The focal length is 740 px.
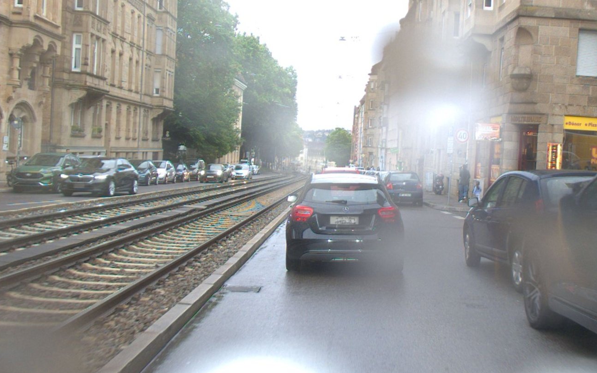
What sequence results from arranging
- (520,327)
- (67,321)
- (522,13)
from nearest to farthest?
(520,327)
(67,321)
(522,13)

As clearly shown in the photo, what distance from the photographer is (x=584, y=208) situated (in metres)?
6.34

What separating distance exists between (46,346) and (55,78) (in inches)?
1629

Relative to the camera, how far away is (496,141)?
3302 cm

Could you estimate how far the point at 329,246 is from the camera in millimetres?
10403

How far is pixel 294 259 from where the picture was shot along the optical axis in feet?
34.3

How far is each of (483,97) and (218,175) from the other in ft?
89.3

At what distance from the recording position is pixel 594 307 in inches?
226

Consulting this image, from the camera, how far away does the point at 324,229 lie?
1038 centimetres

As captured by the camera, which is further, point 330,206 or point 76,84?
point 76,84

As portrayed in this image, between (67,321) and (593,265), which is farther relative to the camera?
(67,321)

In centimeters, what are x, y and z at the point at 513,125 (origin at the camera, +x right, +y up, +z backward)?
(864, 233, -2936)

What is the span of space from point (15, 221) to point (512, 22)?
67.9 ft

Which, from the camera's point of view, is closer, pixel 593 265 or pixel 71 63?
pixel 593 265

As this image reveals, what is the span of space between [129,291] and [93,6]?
41089mm

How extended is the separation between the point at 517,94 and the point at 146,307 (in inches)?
925

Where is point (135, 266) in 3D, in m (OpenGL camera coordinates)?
(-2.46, -1.16, -11.52)

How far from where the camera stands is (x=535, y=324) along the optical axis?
7.24m

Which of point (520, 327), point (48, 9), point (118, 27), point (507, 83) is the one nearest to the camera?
point (520, 327)

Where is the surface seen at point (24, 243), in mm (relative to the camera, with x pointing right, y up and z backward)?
(-4644, -918, -13048)

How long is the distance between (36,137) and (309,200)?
33.9 m

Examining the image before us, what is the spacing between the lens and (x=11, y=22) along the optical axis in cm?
3665

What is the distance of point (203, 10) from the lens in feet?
237
